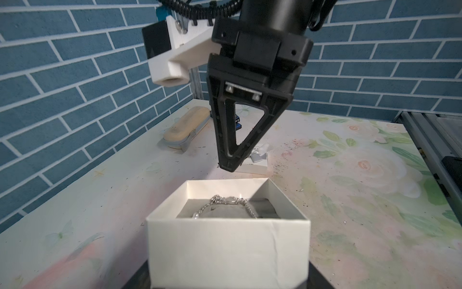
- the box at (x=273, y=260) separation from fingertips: 5 centimetres
